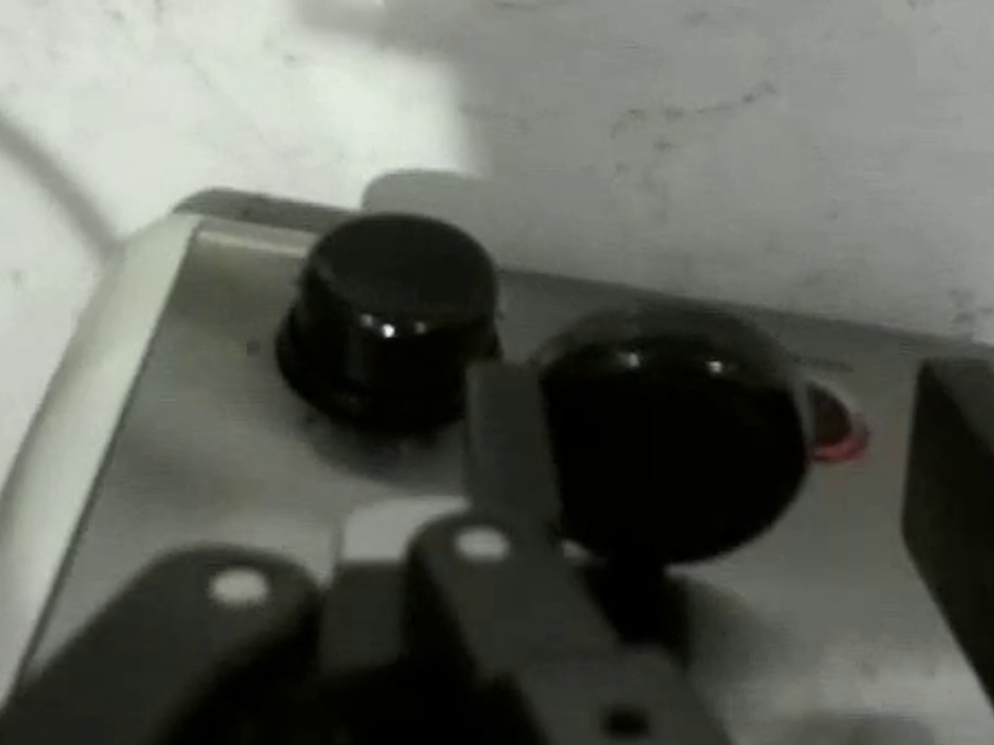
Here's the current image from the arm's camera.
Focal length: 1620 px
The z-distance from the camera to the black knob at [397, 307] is 7.8 inches.
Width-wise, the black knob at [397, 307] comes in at 1.0 inches.
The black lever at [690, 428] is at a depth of 6.5 inches.
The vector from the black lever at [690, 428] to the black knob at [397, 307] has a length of 1.9 inches.
